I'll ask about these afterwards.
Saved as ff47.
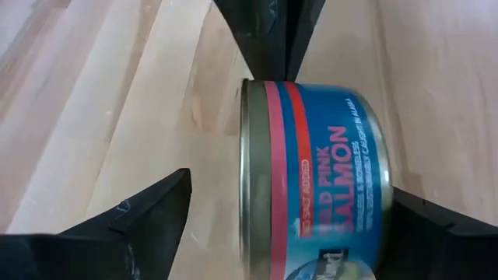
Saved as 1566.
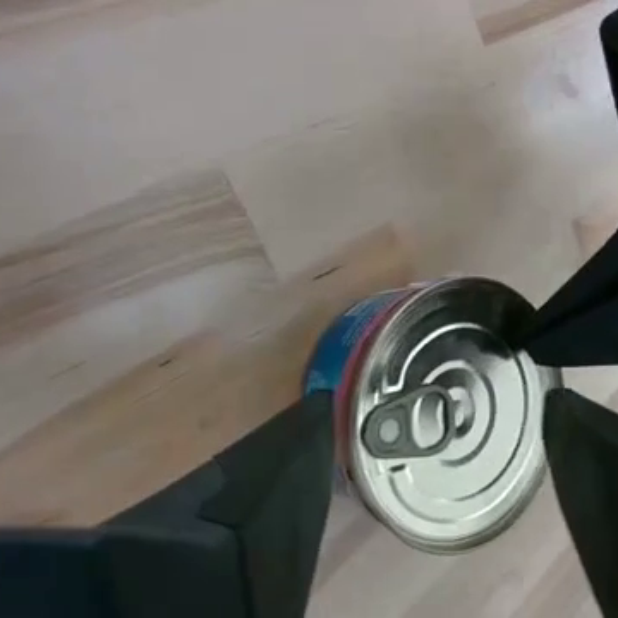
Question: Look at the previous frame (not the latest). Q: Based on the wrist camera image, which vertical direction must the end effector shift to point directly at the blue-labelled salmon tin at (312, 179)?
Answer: up

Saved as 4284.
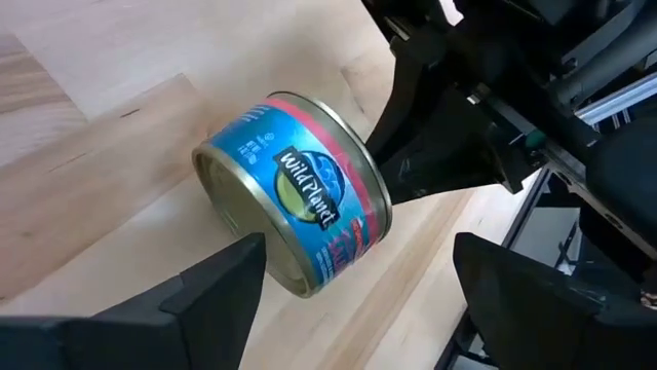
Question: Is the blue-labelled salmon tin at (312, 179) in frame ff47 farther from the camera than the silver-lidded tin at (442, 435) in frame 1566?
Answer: nope

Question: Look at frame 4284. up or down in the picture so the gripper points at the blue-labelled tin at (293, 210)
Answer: up

